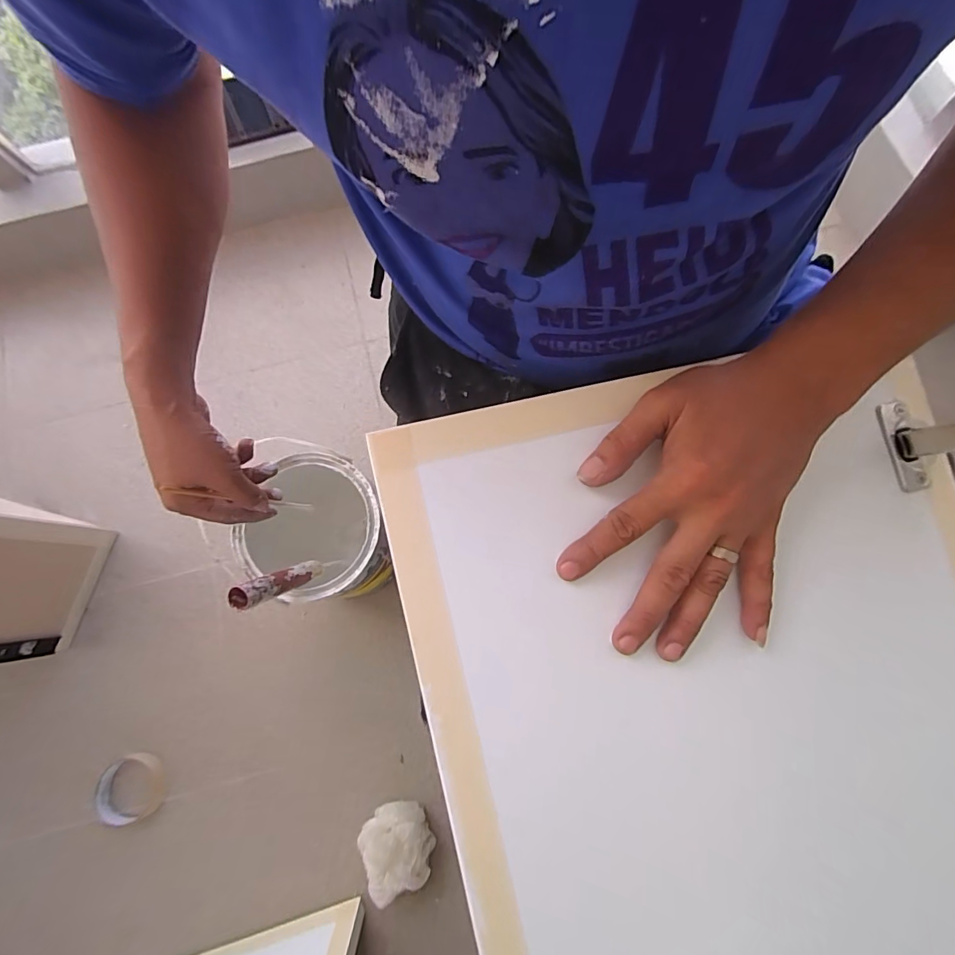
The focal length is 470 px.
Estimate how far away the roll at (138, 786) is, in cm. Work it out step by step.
Opposite edges: (130, 754), (130, 825)
Actual size ≈ 9.7 cm
Apparent size = 825 − 754 = 71 px
Depth = focal length × actual size / apparent size = 470 × 9.7 / 71 = 64.2 cm
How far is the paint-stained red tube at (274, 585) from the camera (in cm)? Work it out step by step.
Opposite edges: (227, 602), (321, 566)
Actual size ≈ 10.5 cm
Apparent size = √((321 − 227)² + (602 − 566)²) = 101 px
Depth = focal length × actual size / apparent size = 470 × 10.5 / 101 = 48.9 cm
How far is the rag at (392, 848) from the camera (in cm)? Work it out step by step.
Opposite edges: (385, 803), (385, 907)
Actual size ≈ 13.2 cm
Apparent size = 907 − 803 = 104 px
Depth = focal length × actual size / apparent size = 470 × 13.2 / 104 = 59.7 cm
